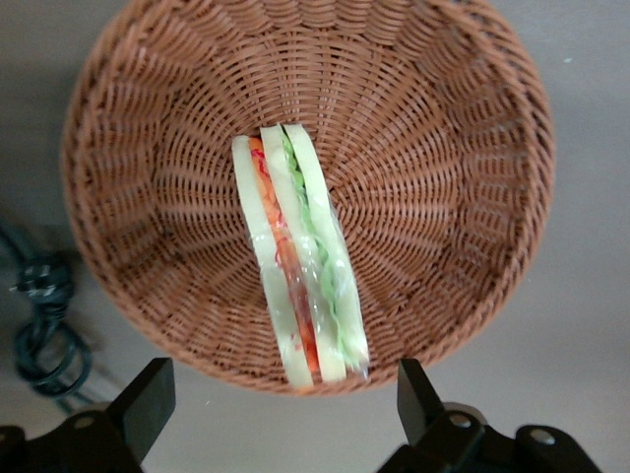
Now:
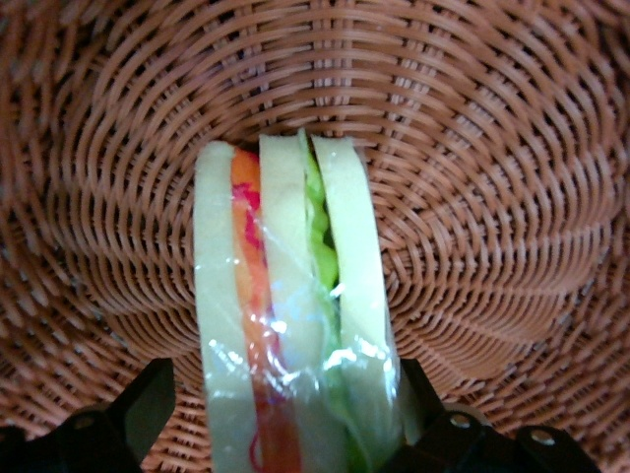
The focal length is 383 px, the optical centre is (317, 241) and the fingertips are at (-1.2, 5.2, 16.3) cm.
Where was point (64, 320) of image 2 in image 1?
[161, 253]
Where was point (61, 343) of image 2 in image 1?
[160, 266]
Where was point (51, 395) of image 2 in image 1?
[158, 295]
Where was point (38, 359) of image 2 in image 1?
[150, 273]
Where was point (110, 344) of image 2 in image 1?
[185, 271]
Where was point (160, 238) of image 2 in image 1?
[213, 196]
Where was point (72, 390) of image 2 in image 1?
[167, 295]
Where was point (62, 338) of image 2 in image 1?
[161, 264]
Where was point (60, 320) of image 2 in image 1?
[159, 253]
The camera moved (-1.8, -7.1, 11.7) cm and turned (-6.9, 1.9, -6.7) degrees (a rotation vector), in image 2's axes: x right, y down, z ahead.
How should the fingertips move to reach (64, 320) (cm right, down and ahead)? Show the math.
Same point in image 1: (161, 253)
Lens distortion: small
Without the rotation = (161, 253) rotated by (6.9, -1.9, 6.7) degrees = (147, 187)
Parallax in y = 187 − 320 = -133 px
Pixels from centre = 187 − 241 = -54 px
Depth = (focal length × move down − pixels from centre × move ahead) / parallax = (383 × (-7.1) − (-54) × 11.7) / (-133) = (-2719.3 − (-631.8)) / (-133) = -2087.5 / (-133) = 15.7 cm
Right of the camera = (x − centre x) × depth / focal length = (64 − 317) × 15.7 / 383 = -10.4 cm
Down from the camera = (y − centre y) × depth / focal length = (320 − 241) × 15.7 / 383 = 3.2 cm
From the fingertips = (right, down, depth) − fingertips = (-10.4, 3.2, 15.7) − (-1.2, 5.2, 16.3) = (-9.2, -2.0, -0.6) cm
Between the fingers? no
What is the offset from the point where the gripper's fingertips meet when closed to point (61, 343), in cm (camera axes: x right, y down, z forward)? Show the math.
Same point in image 1: (160, 266)
Lens distortion: small
Without the rotation = (160, 266) rotated by (6.9, -1.9, 6.7) degrees = (145, 200)
Parallax in y = 200 − 343 = -143 px
Pixels from centre = 200 − 241 = -41 px
Depth = (focal length × move down − pixels from centre × move ahead) / parallax = (383 × (-7.1) − (-41) × 11.7) / (-143) = (-2719.3 − (-479.7)) / (-143) = -2239.6 / (-143) = 15.7 cm
Right of the camera = (x − centre x) × depth / focal length = (61 − 317) × 15.7 / 383 = -10.5 cm
Down from the camera = (y − centre y) × depth / focal length = (343 − 241) × 15.7 / 383 = 4.2 cm
From the fingertips = (right, down, depth) − fingertips = (-10.5, 4.2, 15.7) − (-1.2, 5.2, 16.3) = (-9.3, -1.0, -0.6) cm
Between the fingers? no
